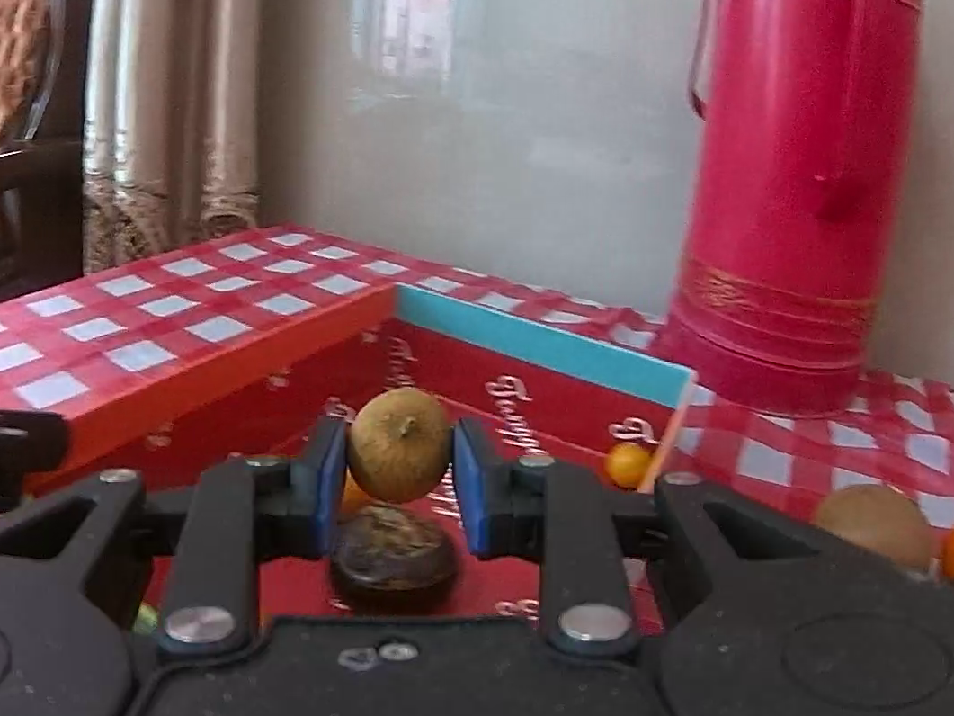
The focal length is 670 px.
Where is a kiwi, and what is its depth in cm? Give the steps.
Position in the image: (398, 441)
Edge pixels: (399, 388), (399, 502)
Apparent span = 502 - 388 = 114 px
True span ≈ 2.3 cm
Depth = focal length * true span / apparent span = 670 * 2.3 / 114 = 13.5 cm
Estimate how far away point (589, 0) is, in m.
0.52
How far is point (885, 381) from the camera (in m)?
0.40
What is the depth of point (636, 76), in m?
0.51
